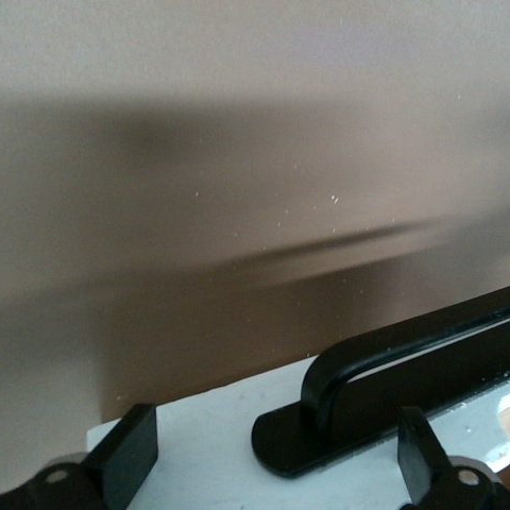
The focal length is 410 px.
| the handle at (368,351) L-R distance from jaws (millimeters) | right 36 |
